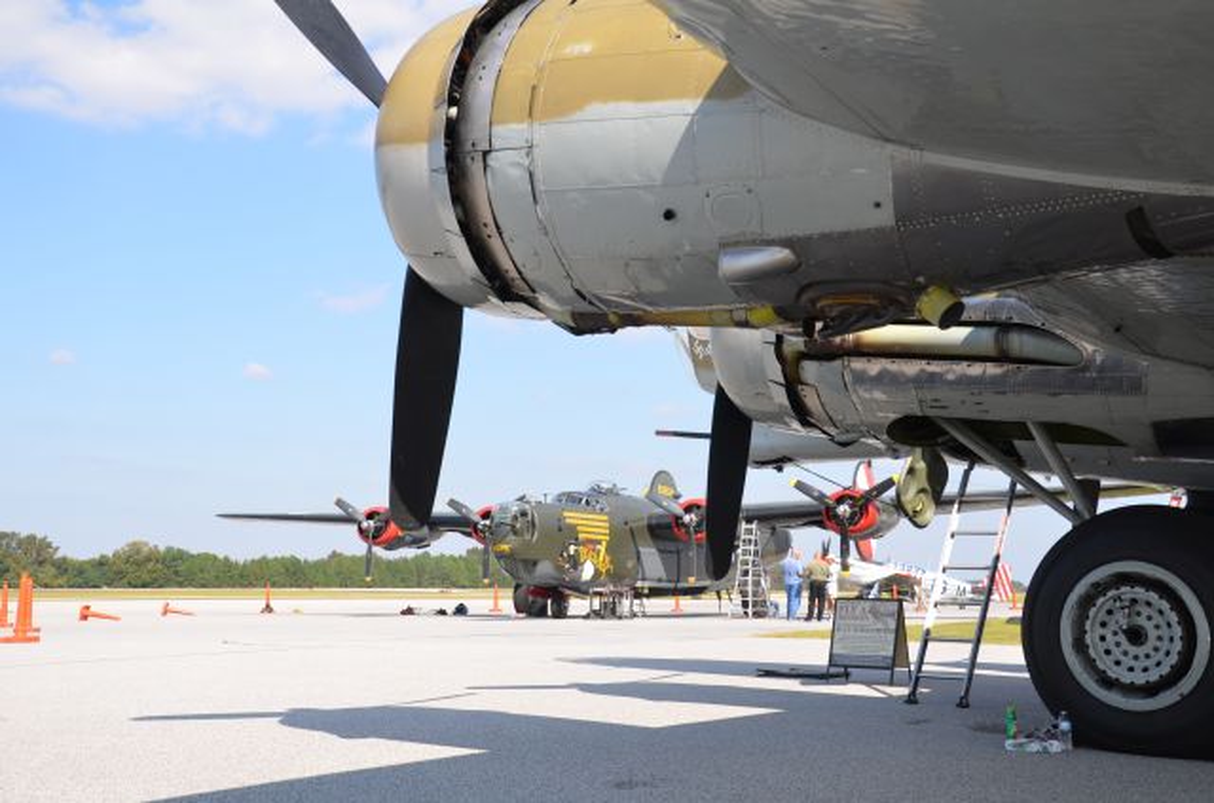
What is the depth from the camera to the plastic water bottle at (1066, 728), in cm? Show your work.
Edges: (1062, 711), (1067, 750)
Physical span across the view ≈ 22.4 cm
Span in pixels = √((1067 − 1062)² + (750 − 711)²) = 39 px
Focal length ≈ 1180 px
Distance = focal length × physical span / span in pixels = 1180 × 22.4 / 39 = 677.7 cm
